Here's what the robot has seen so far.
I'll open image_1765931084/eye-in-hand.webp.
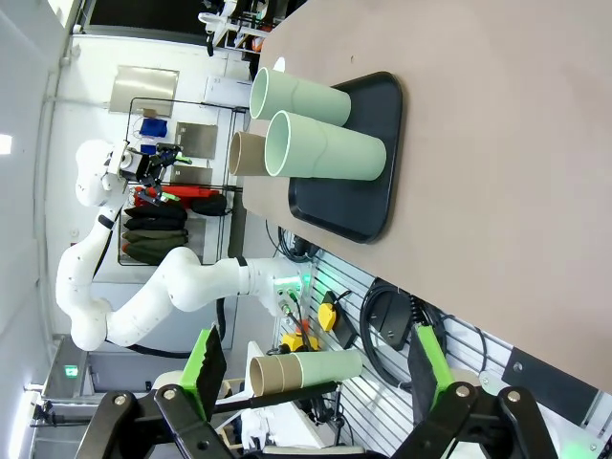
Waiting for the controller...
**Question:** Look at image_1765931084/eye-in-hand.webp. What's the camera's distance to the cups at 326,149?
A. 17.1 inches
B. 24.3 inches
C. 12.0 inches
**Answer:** A

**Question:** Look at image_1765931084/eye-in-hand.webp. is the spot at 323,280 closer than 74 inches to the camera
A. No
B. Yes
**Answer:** B

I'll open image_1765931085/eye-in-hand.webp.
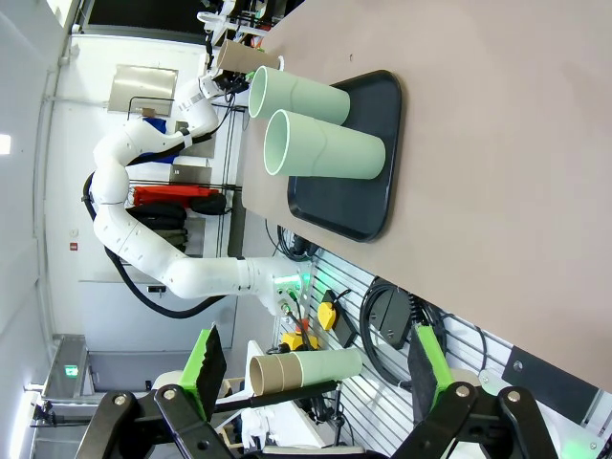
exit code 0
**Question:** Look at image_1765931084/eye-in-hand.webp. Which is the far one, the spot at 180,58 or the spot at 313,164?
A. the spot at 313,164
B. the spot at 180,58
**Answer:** B

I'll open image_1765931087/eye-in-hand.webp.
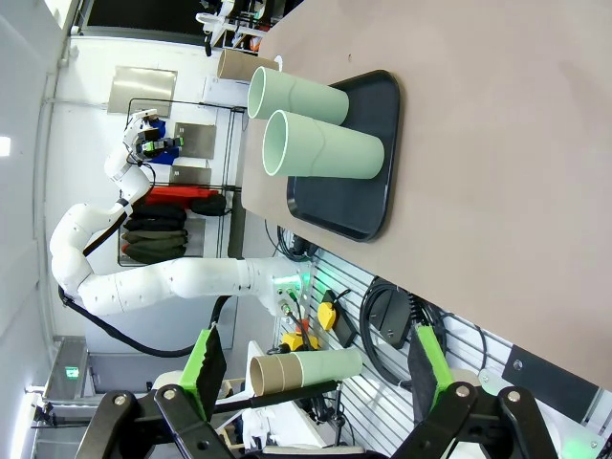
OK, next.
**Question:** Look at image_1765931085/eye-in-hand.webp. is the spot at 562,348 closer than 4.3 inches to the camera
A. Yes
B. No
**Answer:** B

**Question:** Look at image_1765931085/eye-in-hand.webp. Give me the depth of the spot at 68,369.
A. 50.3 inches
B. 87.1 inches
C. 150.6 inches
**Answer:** C

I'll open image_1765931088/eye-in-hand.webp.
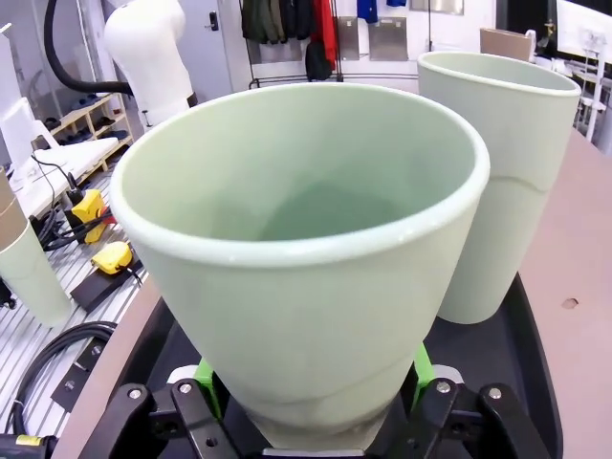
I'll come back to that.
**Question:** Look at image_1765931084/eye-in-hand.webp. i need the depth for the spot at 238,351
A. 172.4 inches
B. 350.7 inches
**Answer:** A

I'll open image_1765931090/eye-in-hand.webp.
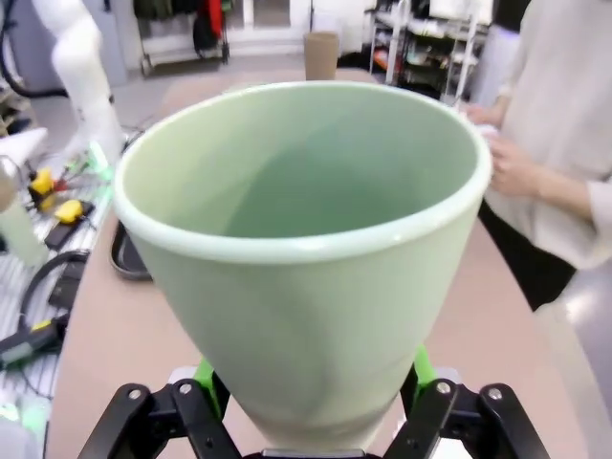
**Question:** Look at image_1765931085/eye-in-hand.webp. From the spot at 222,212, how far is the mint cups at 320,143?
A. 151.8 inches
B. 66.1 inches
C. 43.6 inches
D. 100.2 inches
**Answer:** A

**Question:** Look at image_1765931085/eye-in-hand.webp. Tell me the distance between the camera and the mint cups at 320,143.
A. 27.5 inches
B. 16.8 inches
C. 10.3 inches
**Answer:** B

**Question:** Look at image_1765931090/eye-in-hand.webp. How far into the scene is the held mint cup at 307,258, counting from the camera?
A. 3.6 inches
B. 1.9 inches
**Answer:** B

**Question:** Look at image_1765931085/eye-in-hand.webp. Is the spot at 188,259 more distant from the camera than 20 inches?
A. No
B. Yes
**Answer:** B

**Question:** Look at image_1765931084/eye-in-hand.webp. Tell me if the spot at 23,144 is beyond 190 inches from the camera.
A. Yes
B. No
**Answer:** B

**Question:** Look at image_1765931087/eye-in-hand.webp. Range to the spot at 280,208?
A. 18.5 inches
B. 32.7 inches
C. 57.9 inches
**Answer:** B

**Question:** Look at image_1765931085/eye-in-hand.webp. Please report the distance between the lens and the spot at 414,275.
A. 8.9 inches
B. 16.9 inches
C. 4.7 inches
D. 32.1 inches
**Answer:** B

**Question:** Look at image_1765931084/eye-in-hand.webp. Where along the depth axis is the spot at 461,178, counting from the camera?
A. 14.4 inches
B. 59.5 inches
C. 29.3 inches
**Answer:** A

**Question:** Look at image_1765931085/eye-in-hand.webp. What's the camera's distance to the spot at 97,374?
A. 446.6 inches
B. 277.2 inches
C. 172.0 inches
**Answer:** C

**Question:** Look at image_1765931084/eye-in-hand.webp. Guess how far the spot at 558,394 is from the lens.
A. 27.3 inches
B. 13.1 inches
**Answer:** B

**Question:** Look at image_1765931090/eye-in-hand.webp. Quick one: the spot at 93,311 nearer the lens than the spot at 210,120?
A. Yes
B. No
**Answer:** B

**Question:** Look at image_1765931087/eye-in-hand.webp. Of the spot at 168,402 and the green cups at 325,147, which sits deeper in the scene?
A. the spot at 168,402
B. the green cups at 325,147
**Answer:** B

